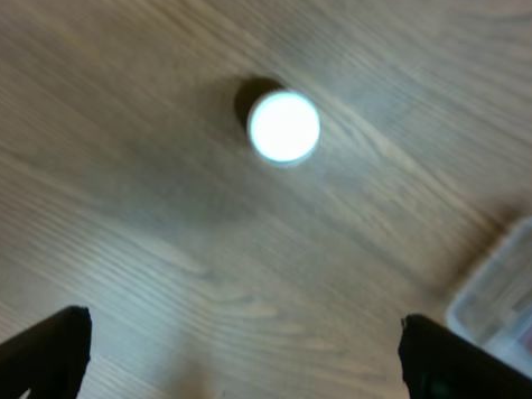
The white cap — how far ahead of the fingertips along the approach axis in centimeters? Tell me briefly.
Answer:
Still 8 cm.
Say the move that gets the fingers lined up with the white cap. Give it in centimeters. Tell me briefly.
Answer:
2 cm right and 4 cm up, then it's aligned.
